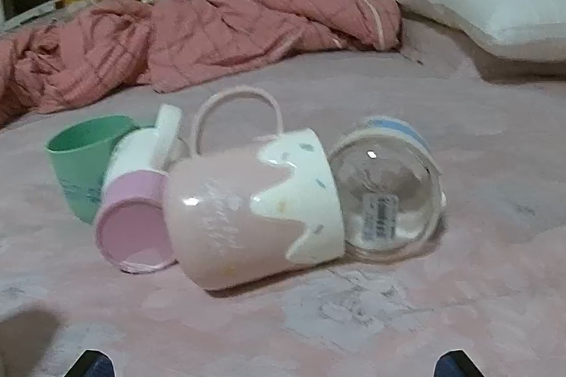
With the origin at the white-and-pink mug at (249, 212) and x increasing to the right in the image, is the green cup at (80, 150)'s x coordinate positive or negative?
negative
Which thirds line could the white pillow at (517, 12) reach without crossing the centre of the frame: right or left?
right
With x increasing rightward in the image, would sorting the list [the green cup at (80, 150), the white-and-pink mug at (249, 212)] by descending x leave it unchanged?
no
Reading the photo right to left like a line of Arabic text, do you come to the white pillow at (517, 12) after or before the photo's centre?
before
